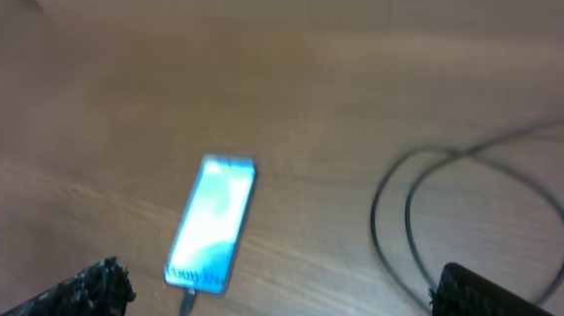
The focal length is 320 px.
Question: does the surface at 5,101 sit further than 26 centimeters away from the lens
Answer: yep

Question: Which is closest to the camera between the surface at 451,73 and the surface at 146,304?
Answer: surface at 146,304

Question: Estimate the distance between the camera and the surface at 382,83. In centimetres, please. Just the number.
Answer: 45.2

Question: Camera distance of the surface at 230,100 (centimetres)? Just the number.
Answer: 49.3

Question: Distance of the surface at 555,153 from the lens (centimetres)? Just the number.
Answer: 34.9

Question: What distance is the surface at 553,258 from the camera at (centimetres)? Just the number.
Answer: 29.6

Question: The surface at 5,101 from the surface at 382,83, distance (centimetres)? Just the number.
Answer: 69.7

